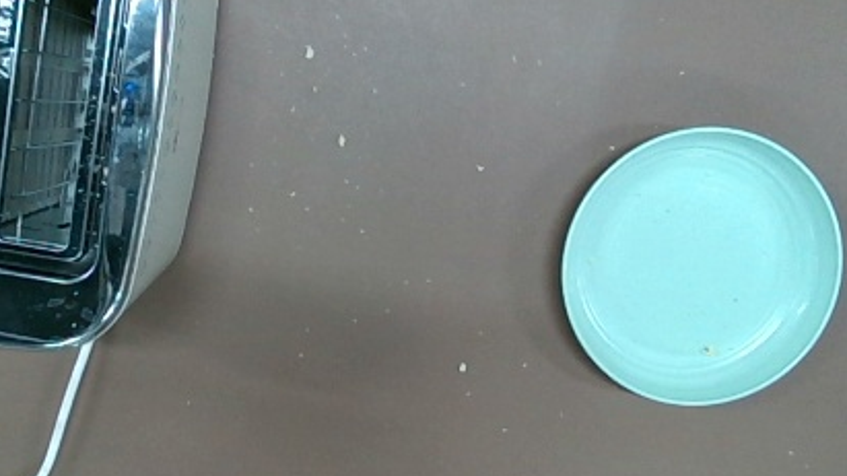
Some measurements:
Tell me how wide the blue plate at (x=703, y=254) is.
[A] 22.2 inches [B] 13.0 inches [C] 7.7 inches [D] 37.6 inches

C

Which one is closer to the lens, the blue plate at (x=703, y=254) or the toaster, in this image?
[A] the toaster [B] the blue plate

A

